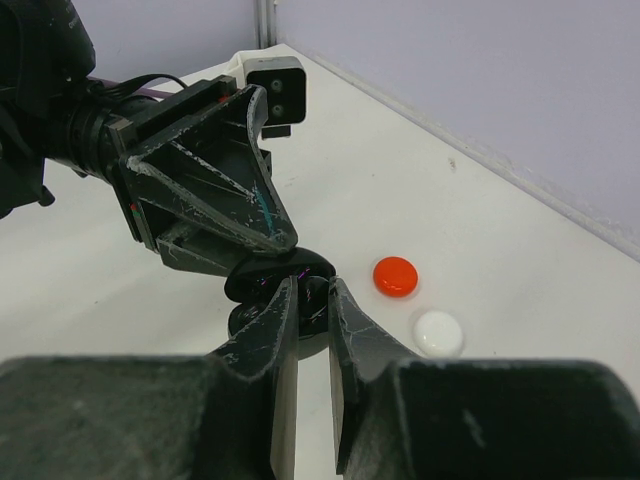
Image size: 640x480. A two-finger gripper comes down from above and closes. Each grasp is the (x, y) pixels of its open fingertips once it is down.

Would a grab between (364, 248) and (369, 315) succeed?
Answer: No

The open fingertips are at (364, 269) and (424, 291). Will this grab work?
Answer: Yes

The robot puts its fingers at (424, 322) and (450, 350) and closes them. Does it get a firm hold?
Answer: No

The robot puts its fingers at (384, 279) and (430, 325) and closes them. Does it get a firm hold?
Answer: No

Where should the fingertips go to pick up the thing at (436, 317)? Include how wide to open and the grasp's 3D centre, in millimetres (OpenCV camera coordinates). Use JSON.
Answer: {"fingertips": [[407, 316], [468, 357]], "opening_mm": 70, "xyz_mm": [120, 97, 397]}

